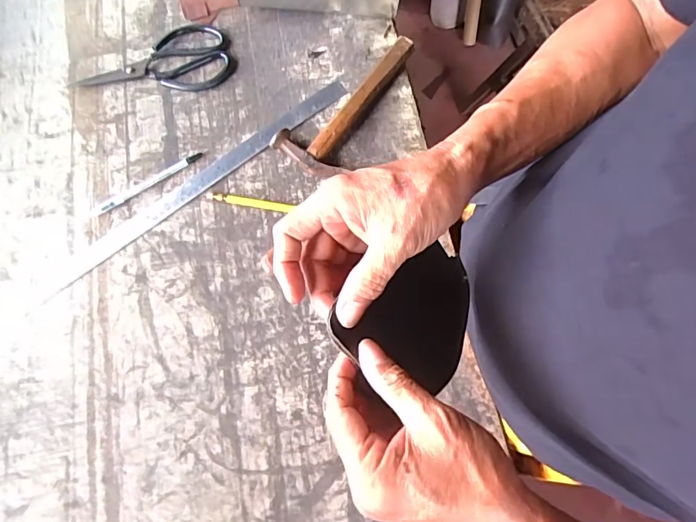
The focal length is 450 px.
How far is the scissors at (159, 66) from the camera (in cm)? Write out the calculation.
Edges: (77, 86), (229, 37)
Real span across the view ≈ 21.9 cm
Span in the image = √((229 - 77)² + (86 - 37)²) = 160 px
Depth = focal length × real span / span in the image = 450 × 21.9 / 160 = 61.6 cm
